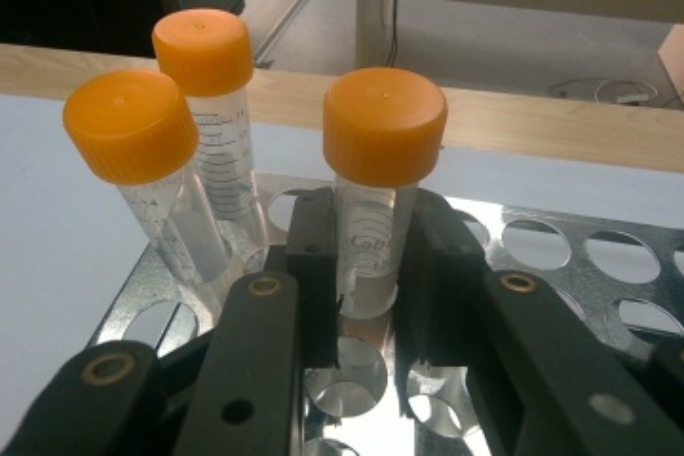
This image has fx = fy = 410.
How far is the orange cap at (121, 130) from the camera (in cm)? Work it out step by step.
True span ≈ 2.0 cm
Endpoints: (81, 151), (185, 99)
Apparent span = √((185 − 81)² + (151 − 99)²) = 116 px
Depth = focal length × true span ÷ apparent span = 410 × 2.0 ÷ 116 = 7.1 cm
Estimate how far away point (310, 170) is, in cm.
24.5
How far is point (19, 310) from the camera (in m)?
0.189
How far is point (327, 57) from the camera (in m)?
1.745
